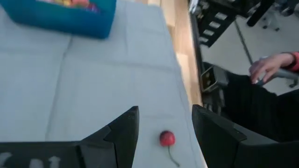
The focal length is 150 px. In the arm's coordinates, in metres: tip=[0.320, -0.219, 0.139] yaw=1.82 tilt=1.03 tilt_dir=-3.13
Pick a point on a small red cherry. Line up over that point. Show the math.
Small red cherry: at (167, 139)
Where the gripper would land: (122, 153)
Offset right in the image ≈ 0.066 m
Offset up in the image ≈ 0.023 m
Image right, in the arm's axes = (cos(yaw), sin(yaw)) = (cos(1.82), sin(1.82)) = (-0.247, 0.969)
Image up, in the arm's axes = (-sin(yaw), cos(yaw)) = (-0.969, -0.247)
Move = offset right * image right + offset up * image up = 0.066 * (-0.247, 0.969) + 0.023 * (-0.969, -0.247) = (-0.039, 0.058) m
New position = tip + move = (0.320, -0.219) + (-0.039, 0.058) = (0.281, -0.161) m
Distance to move = sqrt((-0.039)^2 + 0.058^2) = 0.070 m
Lined up before the move (within 0.02 m)? 0.070 >= 0.02, so no
